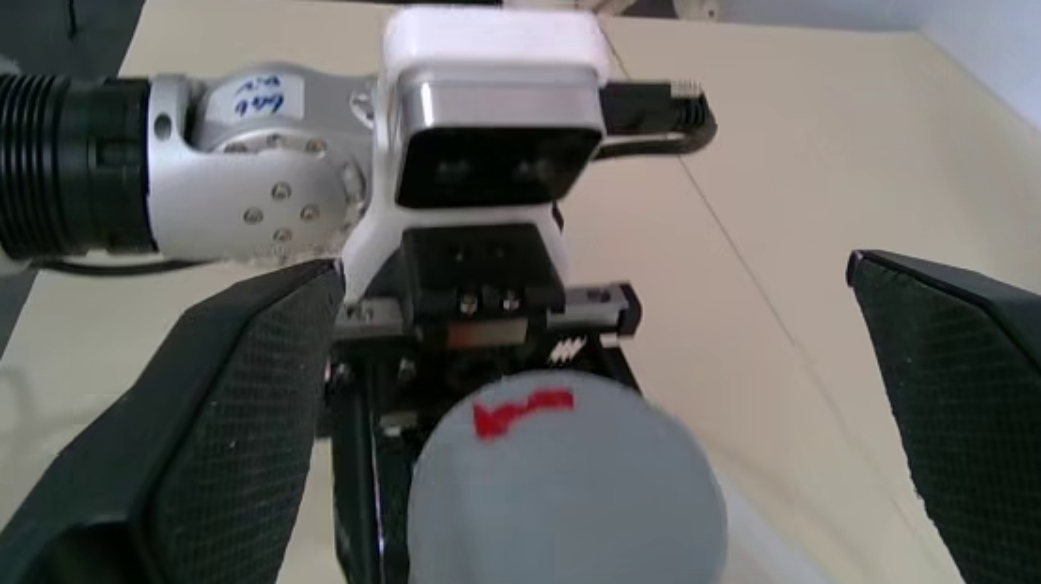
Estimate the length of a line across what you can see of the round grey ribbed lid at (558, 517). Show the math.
Physical span: about 4.7 cm
Endpoints: (408, 517), (726, 517)
Apparent span = 726 - 408 = 318 px
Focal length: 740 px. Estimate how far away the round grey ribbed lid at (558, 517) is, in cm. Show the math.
Depth = focal length * physical span / apparent span = 740 * 4.7 / 318 = 10.9 cm
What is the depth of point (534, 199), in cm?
17.8
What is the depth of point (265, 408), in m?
0.07
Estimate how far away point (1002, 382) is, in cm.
7.1
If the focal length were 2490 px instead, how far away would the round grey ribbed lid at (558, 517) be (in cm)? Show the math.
Depth = focal length * physical span / apparent span = 2490 * 4.7 / 318 = 36.8 cm
